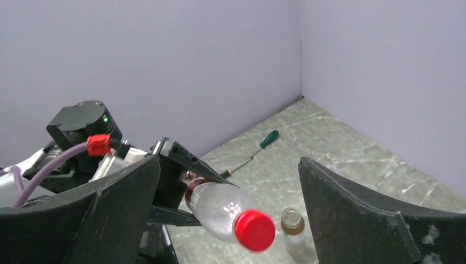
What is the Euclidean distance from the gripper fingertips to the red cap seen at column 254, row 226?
8.0 centimeters.
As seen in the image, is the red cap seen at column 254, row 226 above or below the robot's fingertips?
Below.
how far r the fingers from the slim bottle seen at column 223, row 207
11.4 centimeters.
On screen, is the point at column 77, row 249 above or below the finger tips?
Below.
